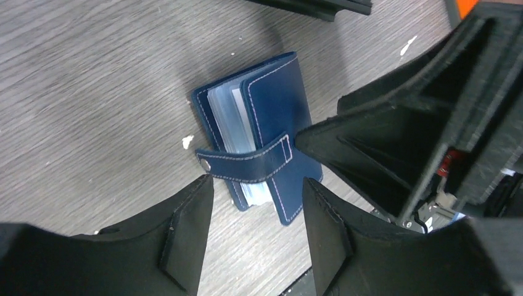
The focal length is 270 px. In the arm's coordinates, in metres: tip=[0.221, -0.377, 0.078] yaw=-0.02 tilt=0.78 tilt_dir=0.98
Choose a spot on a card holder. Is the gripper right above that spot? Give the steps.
Card holder: pixel (277, 166)
Spot straight below the gripper: (245, 174)
Error right in the picture: about 0.022 m
Error up in the picture: about 0.002 m
Picture right, in the arm's axes = (cos(yaw), sin(yaw)) = (cos(-0.02), sin(-0.02)) = (1.000, -0.020)
Picture up, in the arm's axes = (-sin(yaw), cos(yaw)) = (0.020, 1.000)
Move = error right * picture right + error up * picture up = 0.022 * (1.000, -0.020) + 0.002 * (0.020, 1.000) = (0.022, 0.002) m
Target = tip + move = (0.221, -0.377) + (0.022, 0.002) = (0.243, -0.375) m
Length of the move = sqrt(0.022^2 + 0.002^2) = 0.022 m
Lined up (within 0.02 m)? 0.022 >= 0.02, so no
